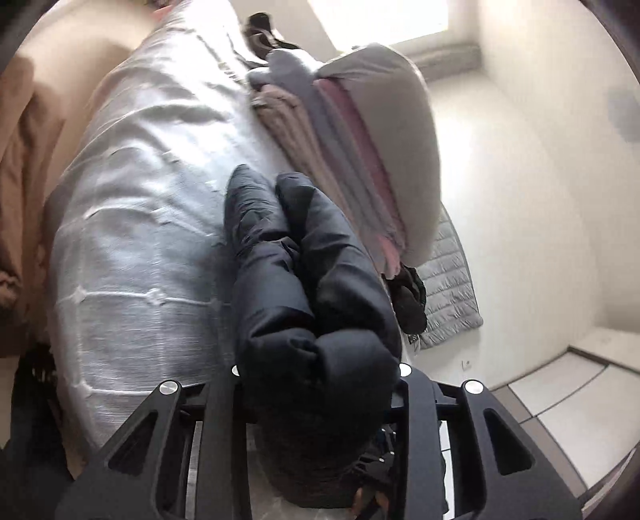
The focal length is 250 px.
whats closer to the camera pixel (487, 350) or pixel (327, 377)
That's pixel (327, 377).
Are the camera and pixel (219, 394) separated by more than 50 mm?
yes
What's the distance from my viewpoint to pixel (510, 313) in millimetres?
It's roughly 1599 mm from the lens.
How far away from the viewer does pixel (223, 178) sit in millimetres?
About 275 mm from the camera.
